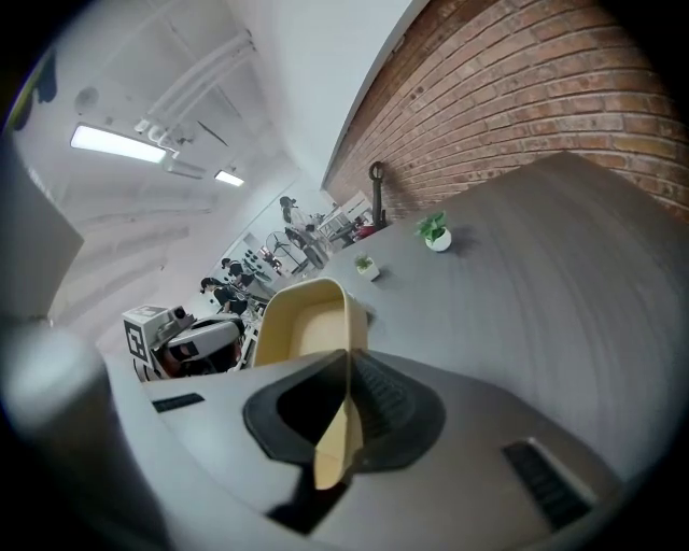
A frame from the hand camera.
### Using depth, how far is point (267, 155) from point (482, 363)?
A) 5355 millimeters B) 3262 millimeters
A

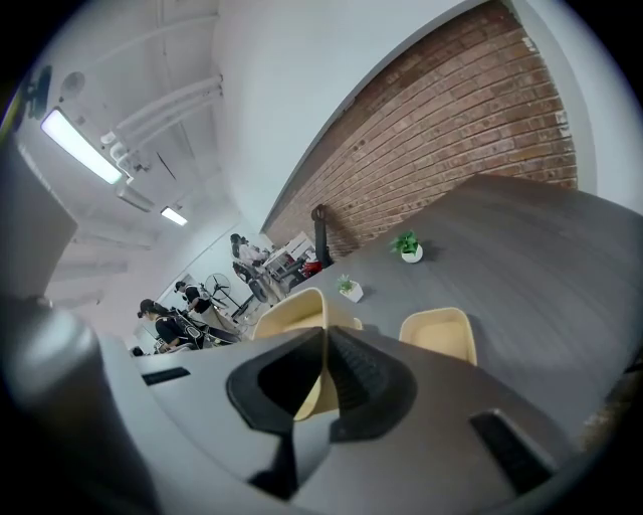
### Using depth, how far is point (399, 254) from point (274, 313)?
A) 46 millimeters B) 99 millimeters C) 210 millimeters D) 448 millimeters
D

